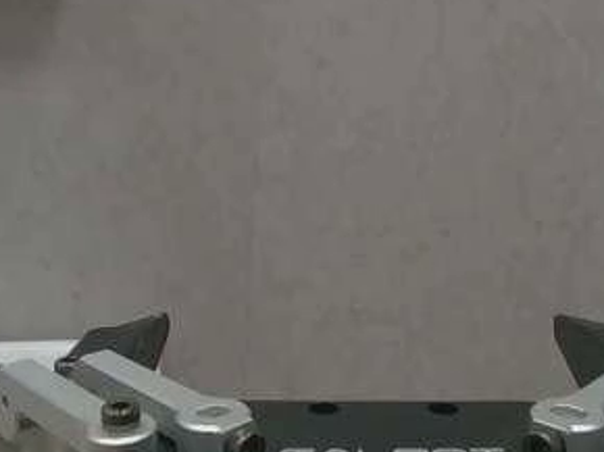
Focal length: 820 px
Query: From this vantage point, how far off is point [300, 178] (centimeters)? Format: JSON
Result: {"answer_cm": 78.8}
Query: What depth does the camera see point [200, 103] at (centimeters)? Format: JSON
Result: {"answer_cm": 75.6}
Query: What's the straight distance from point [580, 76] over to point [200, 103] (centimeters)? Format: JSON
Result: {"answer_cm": 40.5}
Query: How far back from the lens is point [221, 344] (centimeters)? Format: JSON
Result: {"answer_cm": 78.9}
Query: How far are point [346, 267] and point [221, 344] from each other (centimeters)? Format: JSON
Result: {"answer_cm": 14.2}
